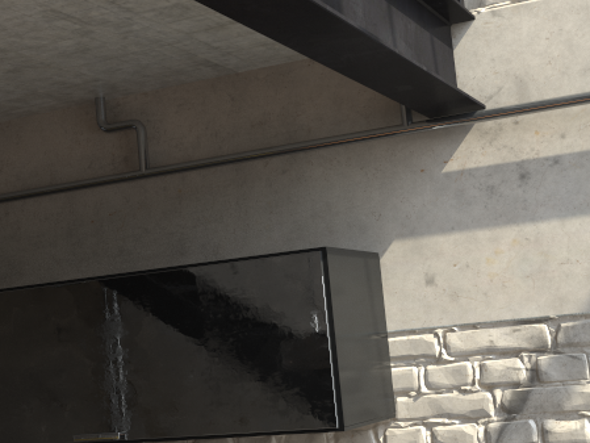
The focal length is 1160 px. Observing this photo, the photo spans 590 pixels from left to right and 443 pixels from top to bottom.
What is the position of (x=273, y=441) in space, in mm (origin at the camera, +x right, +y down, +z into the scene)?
(-57, 587, 3115)

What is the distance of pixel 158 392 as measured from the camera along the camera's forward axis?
111 inches

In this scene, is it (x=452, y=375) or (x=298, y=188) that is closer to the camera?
(x=452, y=375)

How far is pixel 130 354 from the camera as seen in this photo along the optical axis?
9.38ft

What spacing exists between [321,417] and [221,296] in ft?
1.23

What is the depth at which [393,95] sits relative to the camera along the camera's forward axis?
8.75 feet

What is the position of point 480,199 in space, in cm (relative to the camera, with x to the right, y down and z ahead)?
(46, -6, 294)

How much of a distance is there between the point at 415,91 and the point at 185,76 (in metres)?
0.81

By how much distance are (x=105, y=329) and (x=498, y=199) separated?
1030 millimetres

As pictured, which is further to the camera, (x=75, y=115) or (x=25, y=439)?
(x=75, y=115)

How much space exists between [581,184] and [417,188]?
407 mm

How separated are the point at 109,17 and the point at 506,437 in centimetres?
138

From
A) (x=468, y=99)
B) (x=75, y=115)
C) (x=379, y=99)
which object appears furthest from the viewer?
(x=75, y=115)

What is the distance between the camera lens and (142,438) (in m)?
2.83

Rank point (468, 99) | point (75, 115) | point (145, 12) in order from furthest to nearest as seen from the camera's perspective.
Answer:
point (75, 115), point (468, 99), point (145, 12)

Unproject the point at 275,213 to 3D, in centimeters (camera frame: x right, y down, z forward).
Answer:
(-5, -2, 315)

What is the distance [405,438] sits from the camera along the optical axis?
2.97 meters

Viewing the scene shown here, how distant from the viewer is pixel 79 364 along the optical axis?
292 cm

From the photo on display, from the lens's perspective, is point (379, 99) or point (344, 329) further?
point (379, 99)

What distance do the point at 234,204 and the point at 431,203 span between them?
557 mm

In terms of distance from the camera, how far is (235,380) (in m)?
2.74

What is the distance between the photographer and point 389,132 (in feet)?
9.79

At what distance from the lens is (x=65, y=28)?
263cm
